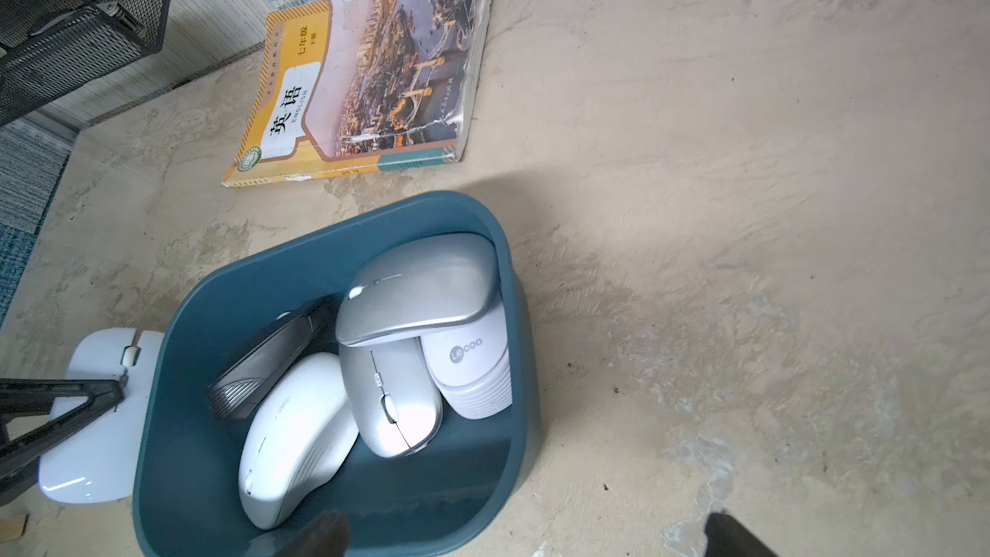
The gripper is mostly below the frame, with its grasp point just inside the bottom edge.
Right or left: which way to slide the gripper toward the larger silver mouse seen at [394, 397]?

left

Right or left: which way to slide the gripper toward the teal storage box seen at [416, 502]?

left

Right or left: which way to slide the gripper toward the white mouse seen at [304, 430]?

left

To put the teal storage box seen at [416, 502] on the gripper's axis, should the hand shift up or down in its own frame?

down

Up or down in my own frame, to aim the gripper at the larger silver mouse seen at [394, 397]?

down

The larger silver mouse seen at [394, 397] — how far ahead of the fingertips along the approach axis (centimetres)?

around 12.3 cm

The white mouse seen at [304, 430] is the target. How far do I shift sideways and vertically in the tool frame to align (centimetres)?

left: 14.2 cm, down: 7.7 cm

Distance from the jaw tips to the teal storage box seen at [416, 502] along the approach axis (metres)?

around 0.097 m

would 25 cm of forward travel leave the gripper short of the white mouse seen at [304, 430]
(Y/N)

N

